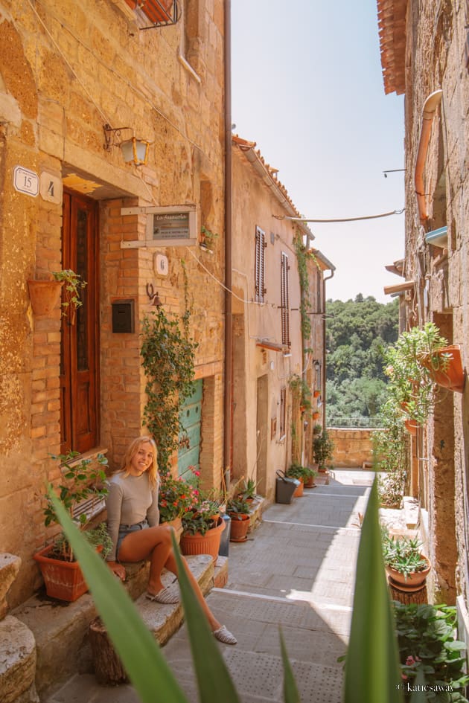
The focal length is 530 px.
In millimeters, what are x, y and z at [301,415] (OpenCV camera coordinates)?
(1790, 1701, 14062)

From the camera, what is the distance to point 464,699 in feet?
9.37

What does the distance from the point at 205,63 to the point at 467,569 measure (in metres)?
6.33

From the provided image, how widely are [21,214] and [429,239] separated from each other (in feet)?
9.54

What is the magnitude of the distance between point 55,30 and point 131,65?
116 centimetres

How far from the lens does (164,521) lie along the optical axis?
478 centimetres

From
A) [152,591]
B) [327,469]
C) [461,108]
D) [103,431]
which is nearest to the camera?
[461,108]

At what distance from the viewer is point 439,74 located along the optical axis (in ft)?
13.3

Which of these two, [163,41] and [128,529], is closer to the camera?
[128,529]

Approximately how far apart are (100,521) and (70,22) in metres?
3.83

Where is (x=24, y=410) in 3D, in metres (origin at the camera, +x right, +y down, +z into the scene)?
(-1.35, 0.38, 3.41)

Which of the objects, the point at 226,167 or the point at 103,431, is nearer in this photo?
the point at 103,431

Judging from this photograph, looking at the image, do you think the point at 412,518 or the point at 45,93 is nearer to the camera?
the point at 45,93

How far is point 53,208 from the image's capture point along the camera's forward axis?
3680mm

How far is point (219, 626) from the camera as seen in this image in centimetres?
394

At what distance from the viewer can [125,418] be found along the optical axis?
4.92 m

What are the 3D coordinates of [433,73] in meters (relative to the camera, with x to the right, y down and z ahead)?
(1.68, -2.36, 4.48)

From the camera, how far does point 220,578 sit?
5.54 metres

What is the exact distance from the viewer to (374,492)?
0.68m

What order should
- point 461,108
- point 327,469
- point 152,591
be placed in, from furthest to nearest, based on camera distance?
point 327,469, point 152,591, point 461,108

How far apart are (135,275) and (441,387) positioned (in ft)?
9.64

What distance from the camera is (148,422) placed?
16.5 feet

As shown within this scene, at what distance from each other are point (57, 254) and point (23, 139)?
76cm
